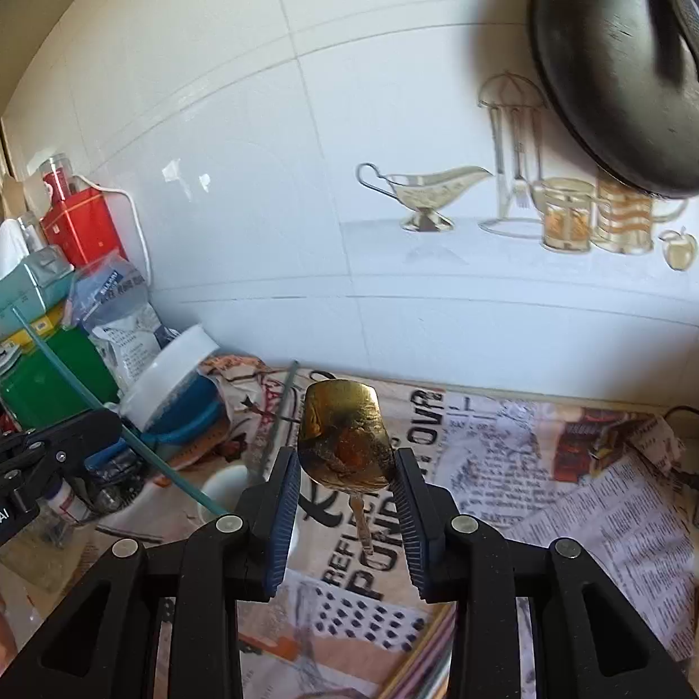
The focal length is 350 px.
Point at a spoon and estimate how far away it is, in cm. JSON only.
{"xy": [343, 439], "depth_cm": 11.4}
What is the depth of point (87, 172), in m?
0.42
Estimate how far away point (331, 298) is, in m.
0.44
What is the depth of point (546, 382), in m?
0.38
